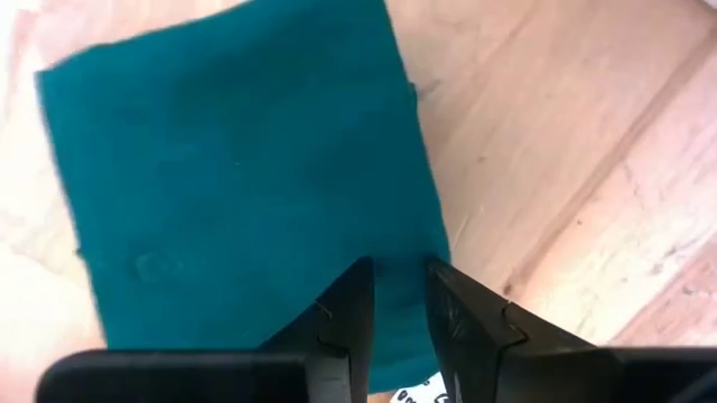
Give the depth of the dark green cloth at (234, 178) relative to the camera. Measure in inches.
5.0

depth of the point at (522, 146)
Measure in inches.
4.7

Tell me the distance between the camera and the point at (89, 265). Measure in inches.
5.5

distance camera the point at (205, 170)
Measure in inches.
5.0

